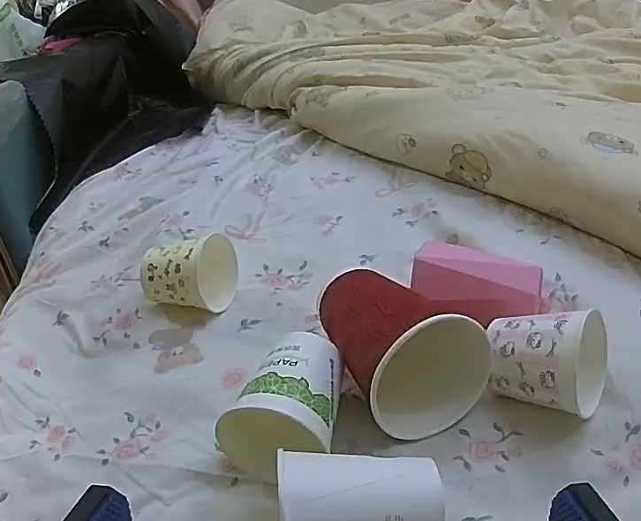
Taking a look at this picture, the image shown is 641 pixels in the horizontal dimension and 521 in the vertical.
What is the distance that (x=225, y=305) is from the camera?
485 mm

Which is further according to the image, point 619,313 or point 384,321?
point 619,313

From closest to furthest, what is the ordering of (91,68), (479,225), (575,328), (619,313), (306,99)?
1. (575,328)
2. (619,313)
3. (479,225)
4. (306,99)
5. (91,68)

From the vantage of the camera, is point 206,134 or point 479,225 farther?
point 206,134

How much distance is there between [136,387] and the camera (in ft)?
1.345

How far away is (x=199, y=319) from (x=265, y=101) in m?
0.564

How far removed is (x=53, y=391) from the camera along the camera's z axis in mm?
421

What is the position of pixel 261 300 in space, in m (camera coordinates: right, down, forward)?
(-0.053, 0.036, 0.486)

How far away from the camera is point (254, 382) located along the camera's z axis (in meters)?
0.316

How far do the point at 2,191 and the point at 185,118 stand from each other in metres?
0.458

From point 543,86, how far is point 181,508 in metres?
0.676

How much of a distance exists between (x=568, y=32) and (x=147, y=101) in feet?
2.964

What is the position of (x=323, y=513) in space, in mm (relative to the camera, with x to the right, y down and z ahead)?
(1, 115, 231)

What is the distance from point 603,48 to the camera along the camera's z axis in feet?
2.588

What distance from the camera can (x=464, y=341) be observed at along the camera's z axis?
319 mm

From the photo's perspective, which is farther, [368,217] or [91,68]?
[91,68]

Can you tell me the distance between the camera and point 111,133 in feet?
3.172

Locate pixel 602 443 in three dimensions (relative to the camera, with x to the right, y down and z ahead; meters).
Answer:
(0.177, 0.110, 0.293)

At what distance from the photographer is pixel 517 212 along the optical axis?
1.714 feet

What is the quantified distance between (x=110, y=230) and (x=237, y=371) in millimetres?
312

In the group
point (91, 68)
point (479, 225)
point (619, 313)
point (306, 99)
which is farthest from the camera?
point (91, 68)

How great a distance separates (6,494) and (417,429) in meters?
0.301

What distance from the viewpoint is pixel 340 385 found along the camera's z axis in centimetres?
34.6
